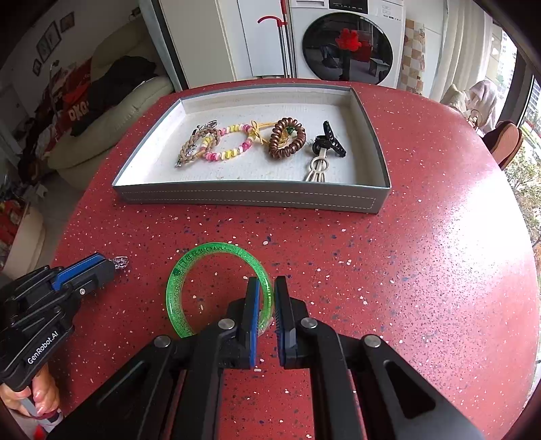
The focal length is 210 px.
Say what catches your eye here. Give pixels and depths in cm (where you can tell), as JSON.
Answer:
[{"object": "cream hair clip", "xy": [316, 168], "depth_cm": 20.2}, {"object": "green glitter bangle", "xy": [189, 271]}, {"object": "braided tan bracelet", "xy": [194, 146]}, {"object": "table", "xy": [423, 271], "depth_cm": 14.0}, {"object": "grey tray", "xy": [250, 195], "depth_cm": 17.7}, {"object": "brown coil hair tie", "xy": [287, 137]}]

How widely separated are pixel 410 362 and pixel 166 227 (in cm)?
25.4

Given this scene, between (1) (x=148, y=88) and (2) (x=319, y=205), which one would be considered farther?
(1) (x=148, y=88)

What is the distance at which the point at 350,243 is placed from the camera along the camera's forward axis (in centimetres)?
16.3

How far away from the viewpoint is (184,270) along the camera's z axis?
0.139 meters

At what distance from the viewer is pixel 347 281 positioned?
14.9cm

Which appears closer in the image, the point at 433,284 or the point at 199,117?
the point at 433,284

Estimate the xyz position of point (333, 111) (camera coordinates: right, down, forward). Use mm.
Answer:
(102, -177, 259)

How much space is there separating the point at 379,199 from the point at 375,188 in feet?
0.049

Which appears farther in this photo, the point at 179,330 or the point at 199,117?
the point at 199,117

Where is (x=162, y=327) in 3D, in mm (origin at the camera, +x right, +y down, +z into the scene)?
(-87, 82, 148)

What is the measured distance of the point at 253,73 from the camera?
3.276ft

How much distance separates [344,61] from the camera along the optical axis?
0.816 meters

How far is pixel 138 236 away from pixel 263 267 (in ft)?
0.469

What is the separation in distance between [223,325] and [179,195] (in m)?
0.155

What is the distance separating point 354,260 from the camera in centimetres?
15.6

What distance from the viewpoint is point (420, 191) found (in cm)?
17.8

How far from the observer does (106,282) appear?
0.133 metres
